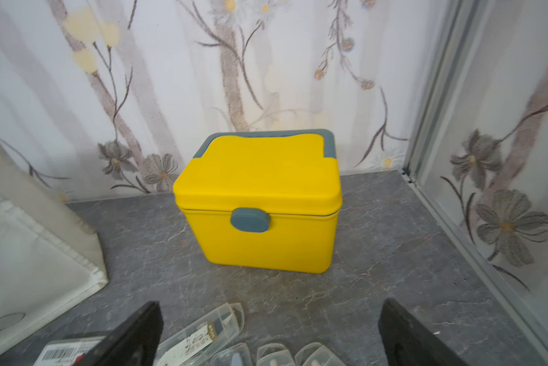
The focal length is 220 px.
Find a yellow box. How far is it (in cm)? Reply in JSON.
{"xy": [258, 192], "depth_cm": 25.5}
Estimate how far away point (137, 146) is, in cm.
49.4
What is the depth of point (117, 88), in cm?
43.1
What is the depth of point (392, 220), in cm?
39.5
